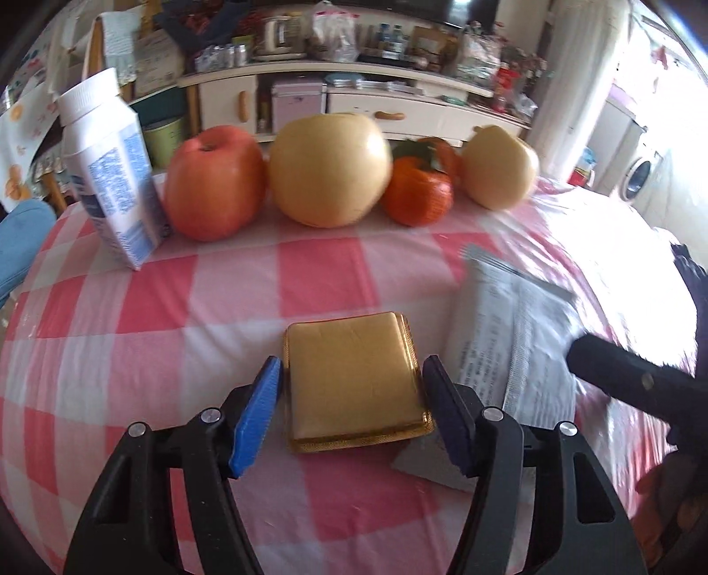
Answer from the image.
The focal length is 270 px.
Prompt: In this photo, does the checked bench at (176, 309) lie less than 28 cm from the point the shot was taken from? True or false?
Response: True.

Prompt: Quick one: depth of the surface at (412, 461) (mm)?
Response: 99

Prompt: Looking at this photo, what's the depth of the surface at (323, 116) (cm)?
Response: 13.0

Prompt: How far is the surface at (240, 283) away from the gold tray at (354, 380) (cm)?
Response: 8.9

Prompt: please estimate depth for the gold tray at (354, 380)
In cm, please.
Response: 10.6

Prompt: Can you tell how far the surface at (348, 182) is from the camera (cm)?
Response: 13.7

